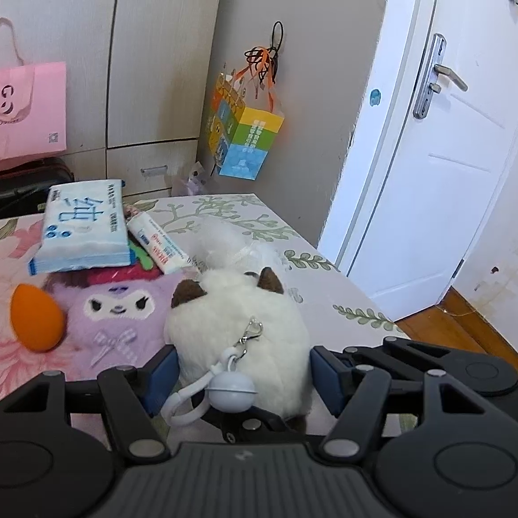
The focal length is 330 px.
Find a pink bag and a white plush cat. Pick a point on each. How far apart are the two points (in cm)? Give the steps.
Pink bag: at (11, 111), depth ≈ 60.5 cm
White plush cat: at (238, 321), depth ≈ 14.1 cm
Offset across the image ≈ 71.2 cm
Depth offset = 60.5 - 14.1 = 46.4 cm
Distance = √(offset across the image² + depth offset²) = √(71.2² + 46.4²) = 85.0 cm
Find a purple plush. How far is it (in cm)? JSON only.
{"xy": [113, 321], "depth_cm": 20.0}
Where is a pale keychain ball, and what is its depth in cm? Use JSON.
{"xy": [231, 392], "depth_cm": 12.4}
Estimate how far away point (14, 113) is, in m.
0.611
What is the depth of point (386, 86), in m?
0.551
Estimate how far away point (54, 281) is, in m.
0.261
